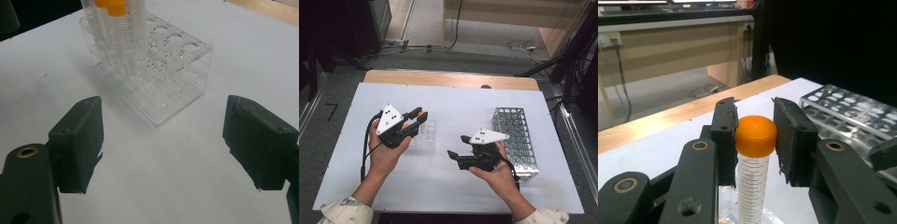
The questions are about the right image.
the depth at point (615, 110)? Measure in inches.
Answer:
62.0 in
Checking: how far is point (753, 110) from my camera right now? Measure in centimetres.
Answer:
47.2 cm
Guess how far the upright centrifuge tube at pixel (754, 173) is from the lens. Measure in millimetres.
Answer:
109 mm
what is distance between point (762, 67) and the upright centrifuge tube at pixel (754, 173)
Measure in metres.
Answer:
1.550 m
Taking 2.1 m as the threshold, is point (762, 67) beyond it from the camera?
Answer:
no
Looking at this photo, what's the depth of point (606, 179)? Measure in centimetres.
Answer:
27.8 cm
